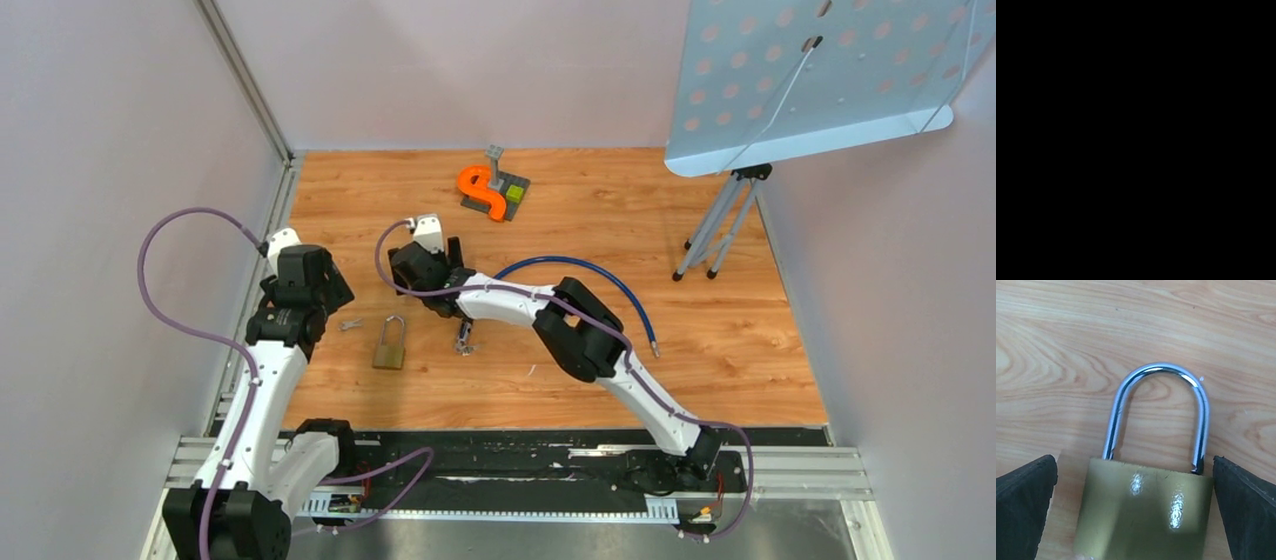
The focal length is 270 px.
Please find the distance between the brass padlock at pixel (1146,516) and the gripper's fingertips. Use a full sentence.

The Euclidean distance from the gripper fingertips to the brass padlock at pixel (1146,516) is 30 mm.

